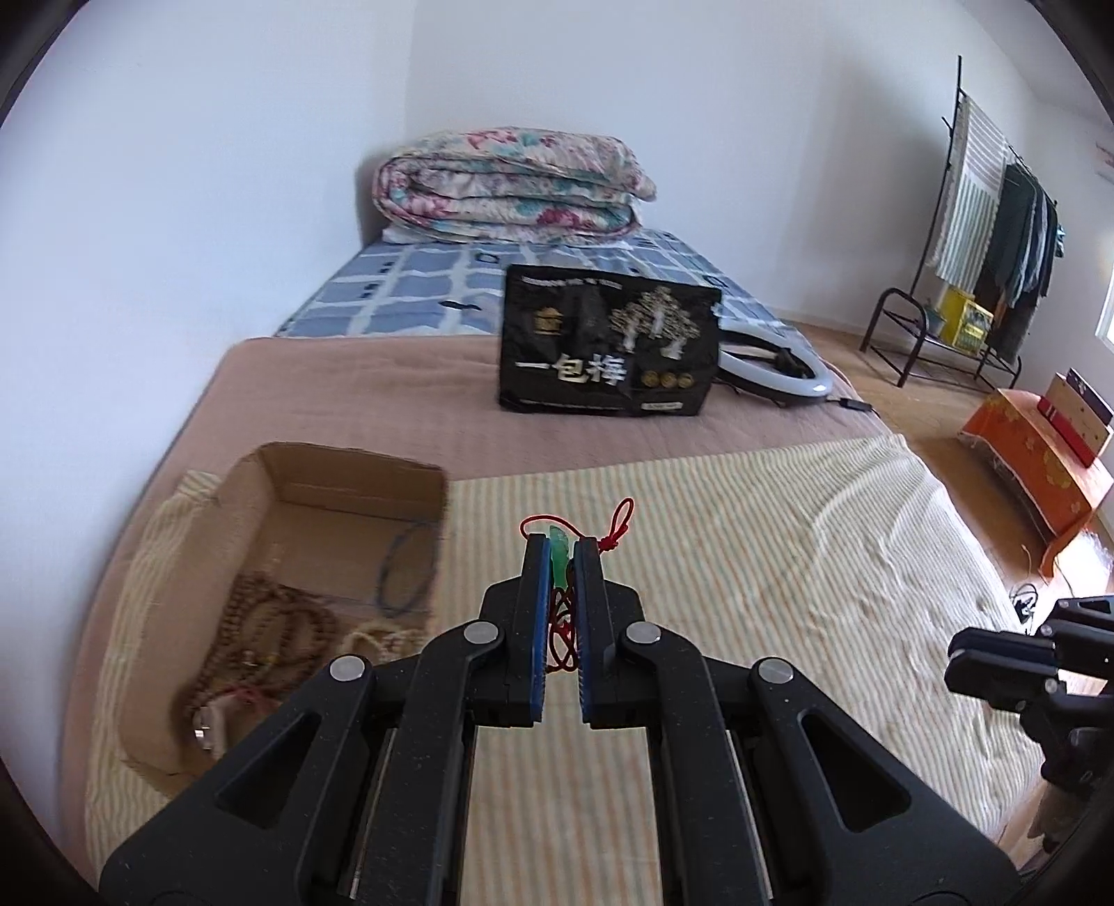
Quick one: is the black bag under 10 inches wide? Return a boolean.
True
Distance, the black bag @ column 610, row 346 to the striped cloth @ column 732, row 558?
9.4 inches
